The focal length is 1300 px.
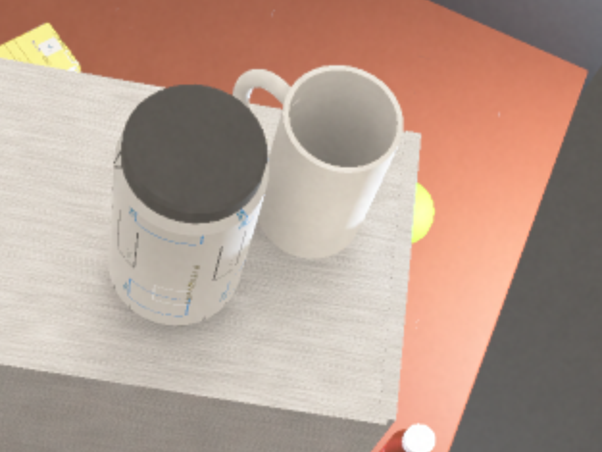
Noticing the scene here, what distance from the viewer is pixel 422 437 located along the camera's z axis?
4.209ft

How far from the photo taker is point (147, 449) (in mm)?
846

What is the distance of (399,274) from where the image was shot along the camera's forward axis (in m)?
0.786

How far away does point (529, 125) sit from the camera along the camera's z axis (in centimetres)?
163.2

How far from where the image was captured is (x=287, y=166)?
705 mm

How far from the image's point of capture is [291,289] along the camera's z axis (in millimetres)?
771

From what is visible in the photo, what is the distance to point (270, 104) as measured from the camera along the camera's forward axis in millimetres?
1585

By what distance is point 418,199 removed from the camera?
4.862ft

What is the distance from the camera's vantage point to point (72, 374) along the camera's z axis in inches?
28.64
